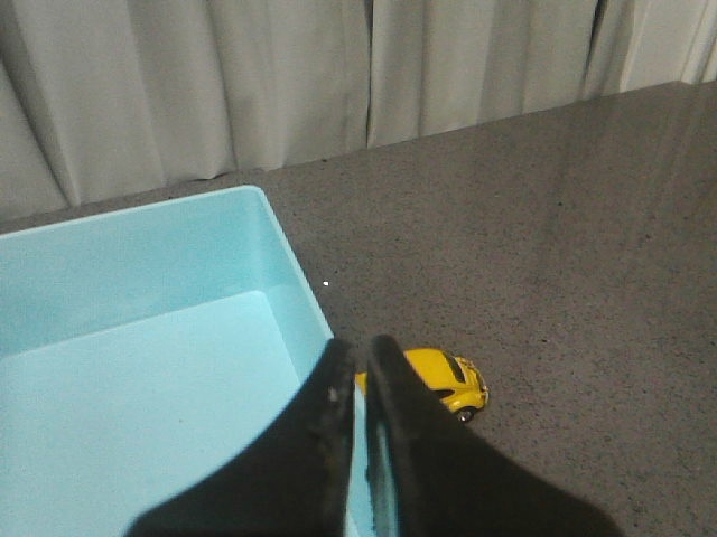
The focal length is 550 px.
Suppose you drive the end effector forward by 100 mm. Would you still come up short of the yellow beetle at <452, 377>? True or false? True
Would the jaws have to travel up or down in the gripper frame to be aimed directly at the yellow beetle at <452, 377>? Shift down.
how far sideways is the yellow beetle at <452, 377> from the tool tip Around 7 cm right.
